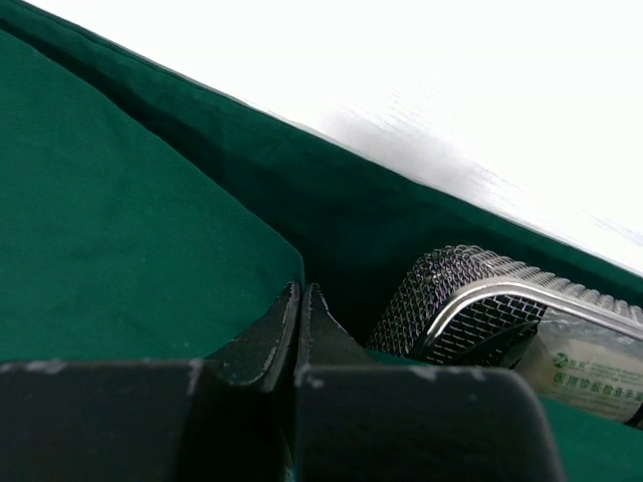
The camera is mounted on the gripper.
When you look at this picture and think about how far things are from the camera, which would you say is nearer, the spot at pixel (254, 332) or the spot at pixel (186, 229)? The spot at pixel (254, 332).
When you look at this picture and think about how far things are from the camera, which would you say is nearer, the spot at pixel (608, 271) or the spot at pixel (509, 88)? The spot at pixel (509, 88).
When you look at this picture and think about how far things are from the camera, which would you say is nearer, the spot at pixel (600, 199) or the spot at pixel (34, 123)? The spot at pixel (34, 123).
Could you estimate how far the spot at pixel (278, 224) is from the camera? Around 21.1 centimeters.
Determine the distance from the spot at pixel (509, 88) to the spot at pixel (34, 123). Around 22.1 centimeters.
